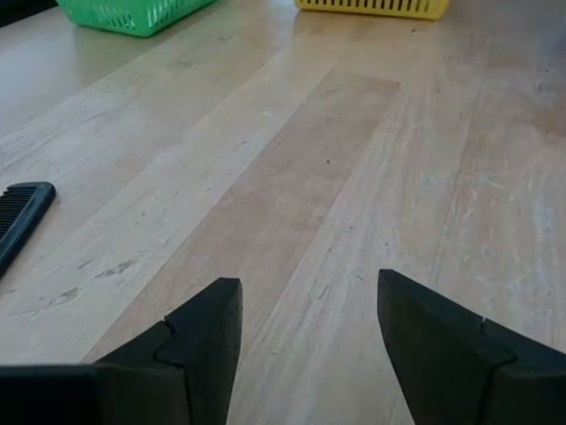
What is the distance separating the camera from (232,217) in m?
0.169

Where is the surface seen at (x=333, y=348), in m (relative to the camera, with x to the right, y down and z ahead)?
(0.016, 0.044, 0.126)

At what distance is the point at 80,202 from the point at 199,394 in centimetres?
14.1

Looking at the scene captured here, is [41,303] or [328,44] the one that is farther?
[328,44]

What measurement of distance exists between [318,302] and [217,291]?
0.057 m

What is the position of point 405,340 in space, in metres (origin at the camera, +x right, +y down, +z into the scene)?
(0.028, 0.029, 0.088)

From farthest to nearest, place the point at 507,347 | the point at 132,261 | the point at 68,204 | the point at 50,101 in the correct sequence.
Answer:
the point at 50,101 → the point at 68,204 → the point at 132,261 → the point at 507,347

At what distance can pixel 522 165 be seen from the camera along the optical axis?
0.192 meters

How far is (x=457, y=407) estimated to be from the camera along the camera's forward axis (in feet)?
0.225

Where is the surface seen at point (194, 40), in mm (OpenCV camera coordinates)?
(-72, -140, 314)

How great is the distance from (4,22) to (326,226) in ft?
1.228

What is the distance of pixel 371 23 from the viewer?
0.332m

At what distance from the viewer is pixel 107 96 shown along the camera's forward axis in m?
0.249

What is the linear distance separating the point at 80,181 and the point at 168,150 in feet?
0.151

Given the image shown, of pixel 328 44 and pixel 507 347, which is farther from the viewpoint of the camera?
pixel 328 44

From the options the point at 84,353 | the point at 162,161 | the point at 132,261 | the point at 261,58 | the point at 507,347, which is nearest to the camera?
the point at 507,347

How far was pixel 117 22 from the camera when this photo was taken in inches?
12.33

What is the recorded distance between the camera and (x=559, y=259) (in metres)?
0.152

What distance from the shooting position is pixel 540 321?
0.435 feet

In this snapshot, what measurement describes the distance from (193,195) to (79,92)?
140 mm

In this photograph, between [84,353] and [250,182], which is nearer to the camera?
[84,353]

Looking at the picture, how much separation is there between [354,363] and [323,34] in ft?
0.897

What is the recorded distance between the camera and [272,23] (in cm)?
33.7
